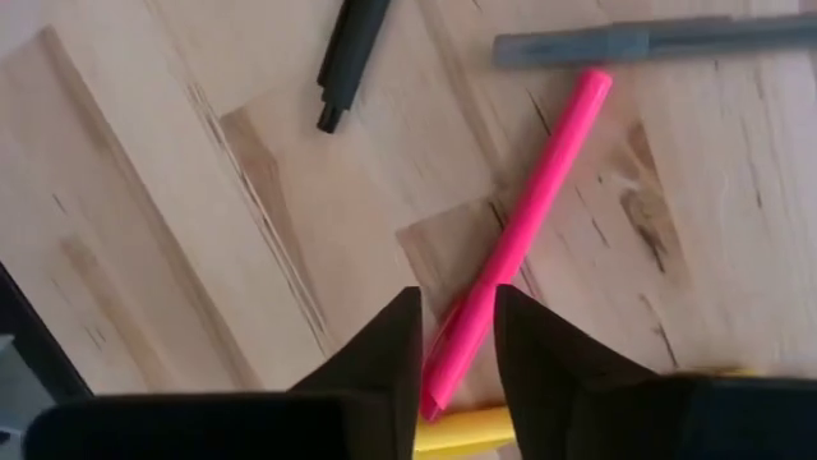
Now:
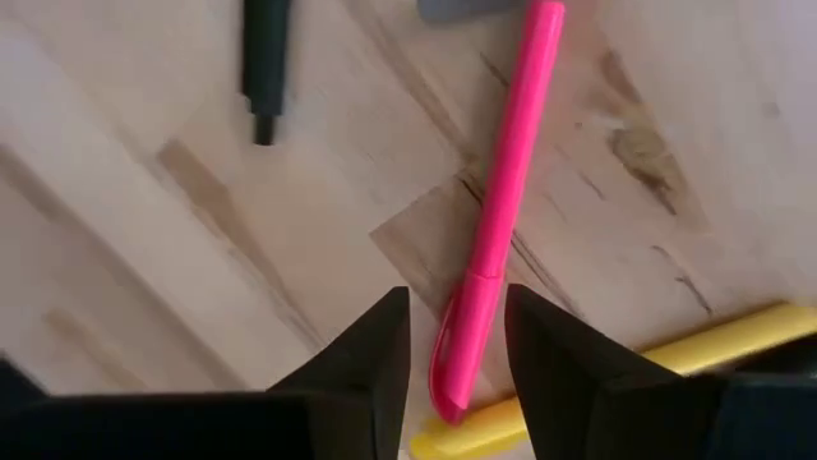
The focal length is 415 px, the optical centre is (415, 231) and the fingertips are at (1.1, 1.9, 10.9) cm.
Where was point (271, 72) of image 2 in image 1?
[352, 71]
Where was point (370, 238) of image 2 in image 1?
[395, 236]
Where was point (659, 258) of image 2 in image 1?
[642, 308]
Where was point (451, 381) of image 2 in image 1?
[437, 382]
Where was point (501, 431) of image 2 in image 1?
[471, 436]
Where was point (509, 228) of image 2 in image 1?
[522, 253]
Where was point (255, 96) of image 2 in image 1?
[332, 89]
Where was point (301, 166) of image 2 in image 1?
[352, 158]
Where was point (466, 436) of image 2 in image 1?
[438, 435]
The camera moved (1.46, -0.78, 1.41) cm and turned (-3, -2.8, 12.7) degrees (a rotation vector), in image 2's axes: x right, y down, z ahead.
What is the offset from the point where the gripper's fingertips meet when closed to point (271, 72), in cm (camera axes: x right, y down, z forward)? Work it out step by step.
Same point in image 1: (352, 71)
Lens distortion: small
With the camera's turn undone = (352, 71) rotated by (3, 2.8, -12.7) degrees = (335, 63)
Disparity in x = 335 - 271 = 64 px
Pixels from centre = 335 - 415 = -80 px
Depth = (focal length * move right - pixels from centre * move ahead) / disparity = (415 * 1.46 - (-80) * 1.41) / 64 = (605.9 - (-112.8)) / 64 = 718.7 / 64 = 11.2 cm
Right of the camera = (x - centre x) * depth / focal length = (271 - 415) * 11.2 / 415 = -3.9 cm
Down from the camera = (y - centre y) * depth / focal length = (72 - 231) * 11.2 / 415 = -4.3 cm
From the fingertips = (right, down, depth) - fingertips = (-3.9, -4.3, 11.2) - (1.1, 1.9, 10.9) = (-5.0, -6.2, 0.3) cm
Is that point where the fingertips would close? no
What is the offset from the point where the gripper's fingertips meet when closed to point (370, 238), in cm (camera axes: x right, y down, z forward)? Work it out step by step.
Same point in image 1: (395, 236)
Lens distortion: small
With the camera's turn undone = (395, 236) rotated by (3, 2.8, -12.7) degrees = (414, 216)
Disparity in x = 414 - 370 = 44 px
Pixels from centre = 414 - 415 = -1 px
Depth = (focal length * move right - pixels from centre * move ahead) / disparity = (415 * 1.46 - (-1) * 1.41) / 44 = (605.9 - (-1.41)) / 44 = 607.31 / 44 = 13.8 cm
Right of the camera = (x - centre x) * depth / focal length = (370 - 415) * 13.8 / 415 = -1.5 cm
Down from the camera = (y - centre y) * depth / focal length = (238 - 231) * 13.8 / 415 = 0.2 cm
From the fingertips = (right, down, depth) - fingertips = (-1.5, 0.2, 13.8) - (1.1, 1.9, 10.9) = (-2.6, -1.7, 2.9) cm
Is that point where the fingertips would close? no
